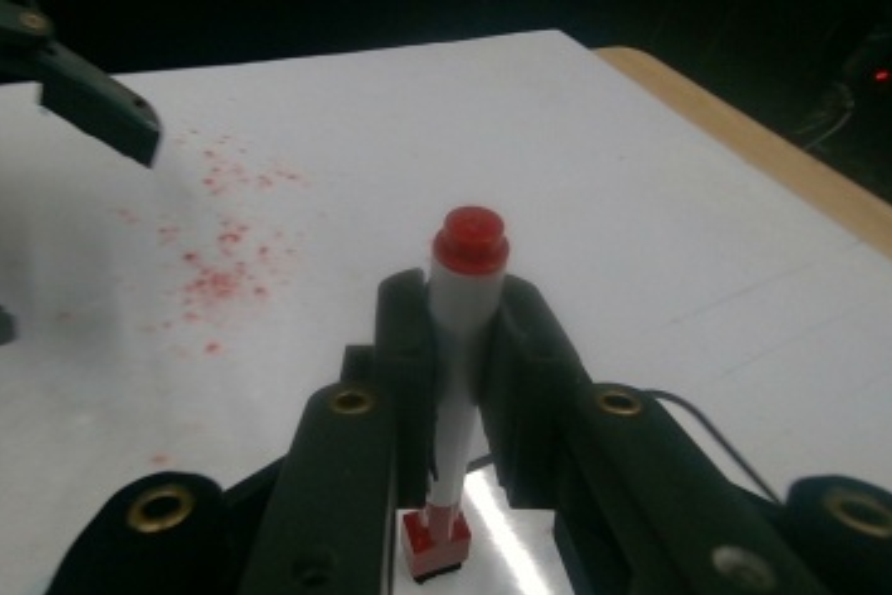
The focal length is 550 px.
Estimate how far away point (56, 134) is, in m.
0.275
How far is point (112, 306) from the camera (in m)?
0.209
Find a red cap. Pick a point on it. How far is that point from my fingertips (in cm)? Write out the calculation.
Where the fingertips would meet: at (450, 344), depth ≈ 11.2 cm
Red cap: at (469, 243), depth ≈ 8.3 cm
Ahead = object depth − fingertip depth = 8.3 − 11.2 = -2.9 cm
Right of the fingertips ≈ 0.1 cm
Down from the fingertips ≈ -1.7 cm
Straight-line distance = √(ahead² + right² + down²) = √((-2.9)² + 0.1² + (-1.7)²) = 3.4 cm
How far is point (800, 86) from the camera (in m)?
1.343
